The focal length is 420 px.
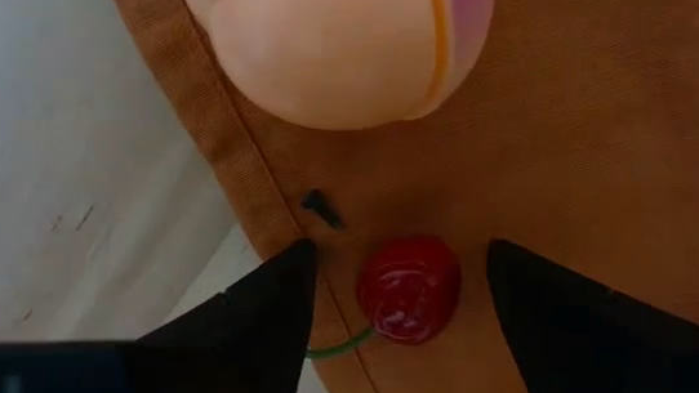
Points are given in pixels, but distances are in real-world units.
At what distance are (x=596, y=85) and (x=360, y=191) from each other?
61mm

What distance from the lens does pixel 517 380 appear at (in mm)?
116

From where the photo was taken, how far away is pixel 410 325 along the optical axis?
9.7cm

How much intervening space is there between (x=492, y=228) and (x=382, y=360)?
1.87 inches

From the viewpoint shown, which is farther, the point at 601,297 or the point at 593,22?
the point at 593,22

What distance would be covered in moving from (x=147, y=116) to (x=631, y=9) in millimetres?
116

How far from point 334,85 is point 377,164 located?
0.04 metres

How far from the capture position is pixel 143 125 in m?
0.11

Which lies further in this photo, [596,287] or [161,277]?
[161,277]

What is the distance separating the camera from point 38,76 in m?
0.10

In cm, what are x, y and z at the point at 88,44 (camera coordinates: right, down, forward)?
(-6.3, -3.7, 10.2)

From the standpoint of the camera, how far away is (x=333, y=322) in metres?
0.12

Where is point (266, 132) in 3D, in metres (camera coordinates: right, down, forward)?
(-0.020, -0.016, 0.102)

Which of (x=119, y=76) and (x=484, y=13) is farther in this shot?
(x=119, y=76)

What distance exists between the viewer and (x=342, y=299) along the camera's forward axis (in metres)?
0.11

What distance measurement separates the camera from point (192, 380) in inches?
1.88

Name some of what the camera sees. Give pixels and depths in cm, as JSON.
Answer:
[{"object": "peach-coloured fruit", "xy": [335, 32], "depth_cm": 5.8}, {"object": "orange-brown cloth", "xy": [595, 148], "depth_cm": 9.8}, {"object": "small red cherry", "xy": [409, 289], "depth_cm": 9.6}]

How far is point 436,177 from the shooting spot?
10.2cm
